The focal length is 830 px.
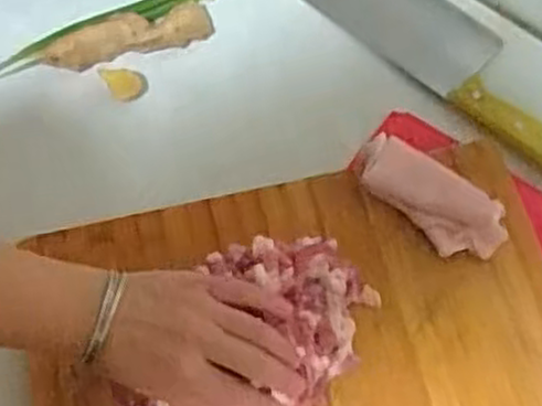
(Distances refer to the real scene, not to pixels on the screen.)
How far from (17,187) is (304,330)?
0.292 m

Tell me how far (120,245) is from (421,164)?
22.4cm

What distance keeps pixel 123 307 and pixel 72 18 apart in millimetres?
335

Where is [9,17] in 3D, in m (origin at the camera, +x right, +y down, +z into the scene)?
(-0.232, -0.165, 0.720)

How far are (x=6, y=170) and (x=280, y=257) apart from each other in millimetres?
267

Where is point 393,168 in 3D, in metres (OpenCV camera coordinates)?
(0.087, -0.025, 0.597)

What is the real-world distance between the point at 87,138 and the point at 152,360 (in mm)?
273

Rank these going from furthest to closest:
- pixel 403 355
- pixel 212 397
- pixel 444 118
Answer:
pixel 444 118 → pixel 403 355 → pixel 212 397

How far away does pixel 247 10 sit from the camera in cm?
72.9

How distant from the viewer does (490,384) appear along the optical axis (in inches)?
22.07

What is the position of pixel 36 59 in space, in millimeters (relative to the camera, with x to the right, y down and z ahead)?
(-197, -121, 685)

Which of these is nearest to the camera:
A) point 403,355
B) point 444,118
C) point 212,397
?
point 212,397

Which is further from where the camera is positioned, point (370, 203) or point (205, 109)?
point (205, 109)

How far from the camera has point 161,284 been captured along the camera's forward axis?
501mm

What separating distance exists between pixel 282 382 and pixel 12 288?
0.186 meters

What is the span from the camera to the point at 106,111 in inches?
27.06

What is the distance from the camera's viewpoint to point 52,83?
0.687m

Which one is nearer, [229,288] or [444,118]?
[229,288]

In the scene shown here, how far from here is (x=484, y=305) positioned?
0.583 metres

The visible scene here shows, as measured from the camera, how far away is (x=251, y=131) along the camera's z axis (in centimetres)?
70.1

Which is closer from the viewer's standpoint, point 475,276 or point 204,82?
point 475,276

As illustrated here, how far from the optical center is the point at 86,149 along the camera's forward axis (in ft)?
2.262

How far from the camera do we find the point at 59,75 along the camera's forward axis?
0.687m
